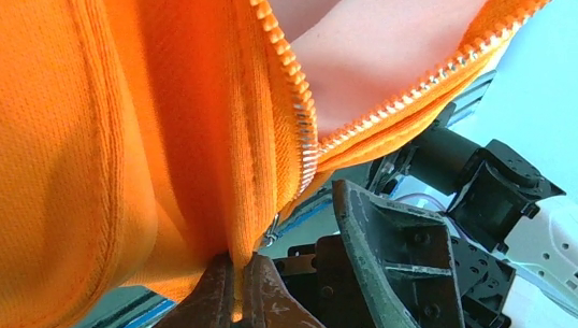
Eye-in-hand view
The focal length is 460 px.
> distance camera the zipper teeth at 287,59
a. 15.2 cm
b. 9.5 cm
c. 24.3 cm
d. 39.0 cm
b
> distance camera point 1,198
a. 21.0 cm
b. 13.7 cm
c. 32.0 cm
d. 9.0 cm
d
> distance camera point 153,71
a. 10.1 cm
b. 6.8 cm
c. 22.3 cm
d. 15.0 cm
a
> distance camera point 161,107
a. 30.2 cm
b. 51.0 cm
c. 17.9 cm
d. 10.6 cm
d
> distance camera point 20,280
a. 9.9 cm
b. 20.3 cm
a
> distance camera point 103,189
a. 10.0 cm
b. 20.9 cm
a
